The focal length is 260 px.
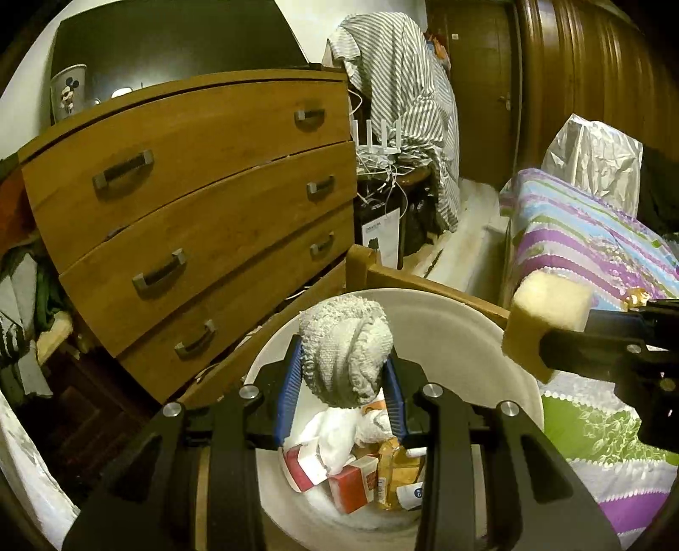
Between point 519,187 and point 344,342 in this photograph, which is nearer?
point 344,342

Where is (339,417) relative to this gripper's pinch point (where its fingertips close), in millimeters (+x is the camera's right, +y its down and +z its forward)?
(-3, 131, 153)

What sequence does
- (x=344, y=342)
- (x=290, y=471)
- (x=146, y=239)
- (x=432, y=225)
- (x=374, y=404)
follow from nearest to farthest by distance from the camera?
(x=344, y=342) < (x=290, y=471) < (x=374, y=404) < (x=146, y=239) < (x=432, y=225)

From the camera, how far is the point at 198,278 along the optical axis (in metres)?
0.450

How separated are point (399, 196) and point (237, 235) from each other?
2.239ft

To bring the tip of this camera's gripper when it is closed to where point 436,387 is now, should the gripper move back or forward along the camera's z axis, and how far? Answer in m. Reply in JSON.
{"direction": "back", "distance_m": 0.054}

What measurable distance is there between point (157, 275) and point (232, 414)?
40.7cm

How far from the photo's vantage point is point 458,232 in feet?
4.772

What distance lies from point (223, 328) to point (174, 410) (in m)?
0.538

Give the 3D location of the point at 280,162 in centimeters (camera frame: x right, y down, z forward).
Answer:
(-13.4, -25.9, 52.4)

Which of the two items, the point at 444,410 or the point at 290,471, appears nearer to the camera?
the point at 444,410

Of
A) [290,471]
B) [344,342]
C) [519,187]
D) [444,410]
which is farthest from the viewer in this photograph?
[519,187]

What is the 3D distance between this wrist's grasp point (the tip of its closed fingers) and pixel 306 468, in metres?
0.191

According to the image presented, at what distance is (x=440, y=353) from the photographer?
0.266 metres

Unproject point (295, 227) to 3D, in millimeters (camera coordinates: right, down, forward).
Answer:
(-116, -132, 634)

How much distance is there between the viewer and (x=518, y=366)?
0.597 ft

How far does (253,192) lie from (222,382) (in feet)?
1.517

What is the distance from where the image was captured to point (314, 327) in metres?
0.112

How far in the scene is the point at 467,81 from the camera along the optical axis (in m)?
1.719

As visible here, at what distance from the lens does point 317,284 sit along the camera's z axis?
2.572 ft

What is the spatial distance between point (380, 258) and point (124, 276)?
0.892m

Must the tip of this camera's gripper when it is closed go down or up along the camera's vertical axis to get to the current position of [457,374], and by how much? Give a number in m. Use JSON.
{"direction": "down", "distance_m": 0.069}

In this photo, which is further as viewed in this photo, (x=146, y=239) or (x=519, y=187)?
(x=519, y=187)

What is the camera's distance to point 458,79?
174.9 centimetres

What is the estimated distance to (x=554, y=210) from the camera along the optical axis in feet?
1.749

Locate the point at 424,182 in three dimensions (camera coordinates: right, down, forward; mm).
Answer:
(376, -443, 1082)

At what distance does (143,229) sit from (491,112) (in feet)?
8.970
